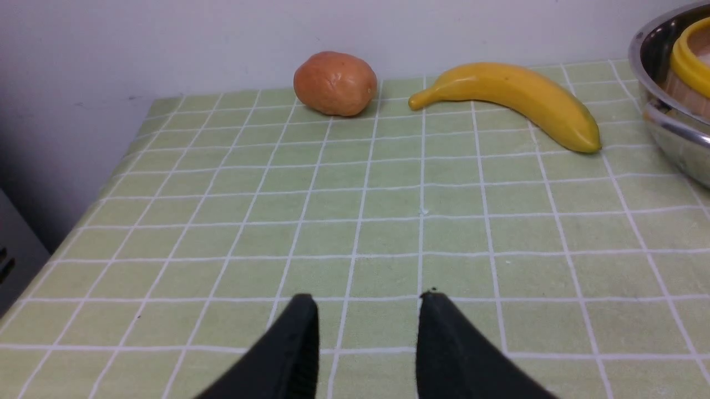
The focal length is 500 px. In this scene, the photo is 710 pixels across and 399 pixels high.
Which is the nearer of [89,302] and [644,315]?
[644,315]

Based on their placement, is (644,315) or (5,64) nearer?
(644,315)

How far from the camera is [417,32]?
1.625 feet

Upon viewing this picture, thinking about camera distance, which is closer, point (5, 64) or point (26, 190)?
point (5, 64)

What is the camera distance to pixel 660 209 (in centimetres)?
31.9

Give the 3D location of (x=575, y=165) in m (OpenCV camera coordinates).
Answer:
(0.159, -0.029, 0.367)

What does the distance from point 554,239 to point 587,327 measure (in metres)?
0.068

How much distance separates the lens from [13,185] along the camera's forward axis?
64.3cm

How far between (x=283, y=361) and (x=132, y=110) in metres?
0.554

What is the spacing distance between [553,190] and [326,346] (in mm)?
192

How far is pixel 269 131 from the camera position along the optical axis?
0.465 meters

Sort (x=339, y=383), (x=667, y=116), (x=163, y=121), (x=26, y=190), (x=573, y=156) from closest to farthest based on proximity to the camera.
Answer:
(x=339, y=383) < (x=667, y=116) < (x=573, y=156) < (x=163, y=121) < (x=26, y=190)

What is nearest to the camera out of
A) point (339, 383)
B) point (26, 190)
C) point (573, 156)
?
point (339, 383)

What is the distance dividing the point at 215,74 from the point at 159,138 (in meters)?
0.102

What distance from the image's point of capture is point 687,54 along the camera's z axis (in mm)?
334

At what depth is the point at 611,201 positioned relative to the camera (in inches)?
13.06

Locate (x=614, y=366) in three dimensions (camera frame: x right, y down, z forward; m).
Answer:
(0.122, 0.076, 0.239)

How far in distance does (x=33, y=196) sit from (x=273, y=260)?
0.494 m

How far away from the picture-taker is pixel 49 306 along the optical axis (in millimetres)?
313

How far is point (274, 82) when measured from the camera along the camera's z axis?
53.6 cm

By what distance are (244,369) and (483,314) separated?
0.212 metres

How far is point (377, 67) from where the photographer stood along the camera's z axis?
520mm

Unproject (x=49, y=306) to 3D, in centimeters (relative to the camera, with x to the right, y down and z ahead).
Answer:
(-19.1, 6.3, 31.2)
